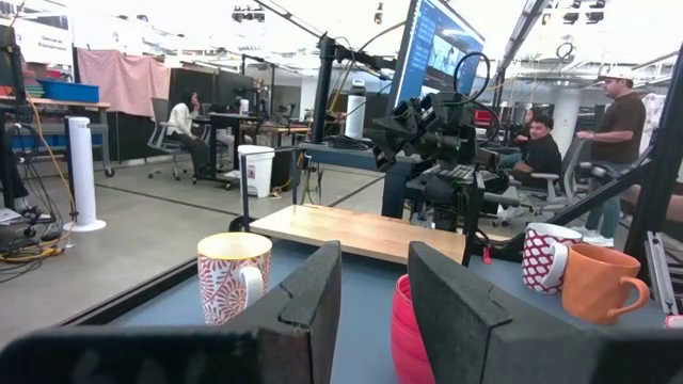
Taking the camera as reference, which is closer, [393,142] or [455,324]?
[455,324]

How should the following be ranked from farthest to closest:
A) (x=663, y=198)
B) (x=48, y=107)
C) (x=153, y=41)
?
(x=153, y=41), (x=48, y=107), (x=663, y=198)

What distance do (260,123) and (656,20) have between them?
485.3 centimetres

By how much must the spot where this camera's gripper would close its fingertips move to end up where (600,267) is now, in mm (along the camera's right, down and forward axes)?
(355, 84, 379)

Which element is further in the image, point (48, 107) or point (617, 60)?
point (617, 60)

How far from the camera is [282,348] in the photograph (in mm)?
42

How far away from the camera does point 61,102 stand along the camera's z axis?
3.605 m

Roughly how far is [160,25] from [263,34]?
1.503 meters

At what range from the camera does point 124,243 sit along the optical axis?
2.719 m

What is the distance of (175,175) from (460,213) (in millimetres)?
5078

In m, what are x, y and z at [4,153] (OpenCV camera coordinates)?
(-2.465, -0.308, 2.484)

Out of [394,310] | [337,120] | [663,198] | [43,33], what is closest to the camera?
[394,310]

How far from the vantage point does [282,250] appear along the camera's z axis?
66.7 cm

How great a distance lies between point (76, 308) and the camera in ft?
6.110

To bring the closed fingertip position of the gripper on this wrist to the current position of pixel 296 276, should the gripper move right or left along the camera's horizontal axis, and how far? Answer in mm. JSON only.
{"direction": "left", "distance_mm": 21}

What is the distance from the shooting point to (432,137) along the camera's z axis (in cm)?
63.7

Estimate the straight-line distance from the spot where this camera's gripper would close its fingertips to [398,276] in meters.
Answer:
0.505

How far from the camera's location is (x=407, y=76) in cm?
101.0

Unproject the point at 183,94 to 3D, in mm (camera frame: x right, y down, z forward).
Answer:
(-1989, -1245, 4230)

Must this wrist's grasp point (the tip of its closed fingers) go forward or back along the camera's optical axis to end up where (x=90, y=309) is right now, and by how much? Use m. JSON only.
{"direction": "forward", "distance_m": 0.296}

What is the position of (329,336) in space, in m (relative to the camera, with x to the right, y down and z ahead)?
(-0.004, 0.032, 0.079)

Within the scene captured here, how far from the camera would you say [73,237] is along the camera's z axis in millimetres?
2764

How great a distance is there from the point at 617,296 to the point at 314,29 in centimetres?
501.9

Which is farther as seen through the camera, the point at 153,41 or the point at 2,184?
the point at 153,41

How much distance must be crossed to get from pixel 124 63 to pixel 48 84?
3.241 ft

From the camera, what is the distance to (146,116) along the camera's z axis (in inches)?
189.64

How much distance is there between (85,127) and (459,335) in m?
3.699
